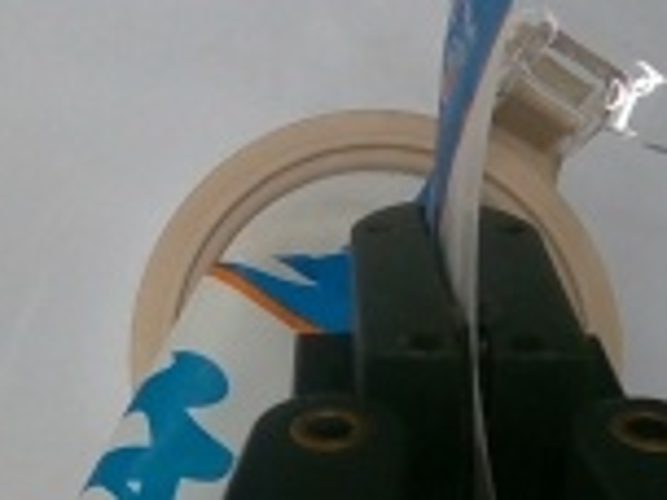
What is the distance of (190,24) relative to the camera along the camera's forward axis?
25.4 cm

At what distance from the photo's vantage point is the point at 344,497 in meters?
0.07

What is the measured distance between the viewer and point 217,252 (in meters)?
0.15

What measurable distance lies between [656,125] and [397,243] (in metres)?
0.06

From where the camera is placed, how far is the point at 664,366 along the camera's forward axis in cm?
25.5

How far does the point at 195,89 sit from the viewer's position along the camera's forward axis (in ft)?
0.82

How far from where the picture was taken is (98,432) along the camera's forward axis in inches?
9.19

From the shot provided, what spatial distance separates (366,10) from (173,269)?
13.4cm

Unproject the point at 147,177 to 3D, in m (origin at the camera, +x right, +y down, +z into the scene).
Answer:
(-0.047, -0.018, 0.246)

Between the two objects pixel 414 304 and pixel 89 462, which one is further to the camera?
pixel 89 462

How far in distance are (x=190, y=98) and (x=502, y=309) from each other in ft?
0.57

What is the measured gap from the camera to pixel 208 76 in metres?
0.25

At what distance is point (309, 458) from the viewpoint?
7.2 cm

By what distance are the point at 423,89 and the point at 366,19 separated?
24mm

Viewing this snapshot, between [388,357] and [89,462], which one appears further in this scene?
[89,462]

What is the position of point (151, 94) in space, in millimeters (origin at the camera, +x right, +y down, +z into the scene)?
(-47, -40, 249)

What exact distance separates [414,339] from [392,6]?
0.629 ft

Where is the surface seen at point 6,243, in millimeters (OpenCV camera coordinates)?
(-81, -1, 238)

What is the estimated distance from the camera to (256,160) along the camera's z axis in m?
0.15

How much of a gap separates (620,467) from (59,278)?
0.19 meters
